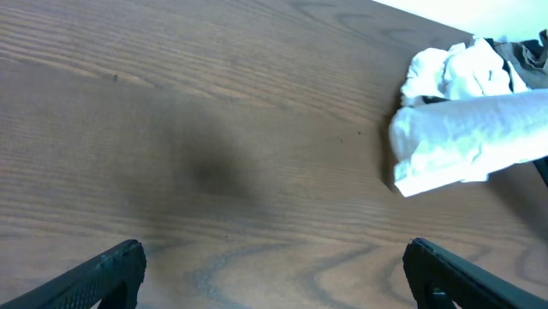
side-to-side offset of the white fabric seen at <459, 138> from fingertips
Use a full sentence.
I need to move sideways to line up with the white fabric seen at <459, 138>, and the move is 221 mm to the right.
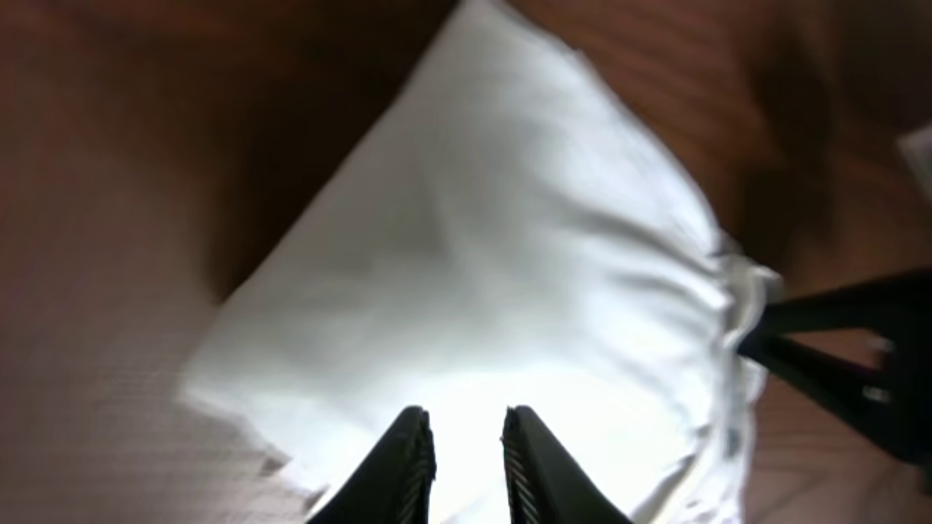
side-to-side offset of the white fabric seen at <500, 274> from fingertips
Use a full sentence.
I need to move sideways to line up with the white fabric seen at <500, 274>, and the move is 13 mm to the right.
